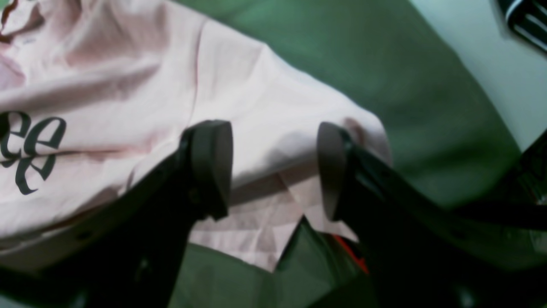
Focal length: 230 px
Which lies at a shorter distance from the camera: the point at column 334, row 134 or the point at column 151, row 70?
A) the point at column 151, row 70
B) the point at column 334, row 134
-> B)
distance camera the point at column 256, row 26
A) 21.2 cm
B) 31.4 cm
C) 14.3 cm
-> A)
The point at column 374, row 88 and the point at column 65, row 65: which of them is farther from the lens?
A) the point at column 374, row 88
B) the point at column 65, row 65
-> B)
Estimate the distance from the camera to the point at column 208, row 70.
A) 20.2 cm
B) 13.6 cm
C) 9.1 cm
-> A)
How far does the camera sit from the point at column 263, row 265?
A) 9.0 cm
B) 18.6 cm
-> B)
